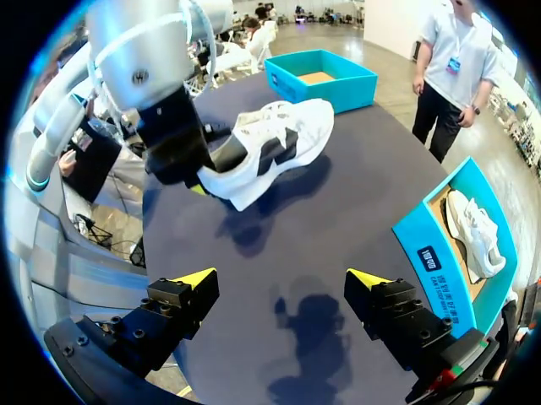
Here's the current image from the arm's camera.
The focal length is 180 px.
(1) Find the depth of point 241,347.
Solution: 0.291 m
(2) I want to know how far the white shoe at 270,148 is from the camera.
Solution: 0.269 m
(3) What depth would a depth sensor at the camera report for point 333,220?
Solution: 0.390 m
(4) Point 381,250: less than 0.2 m from camera? (Y/N)
Solution: N
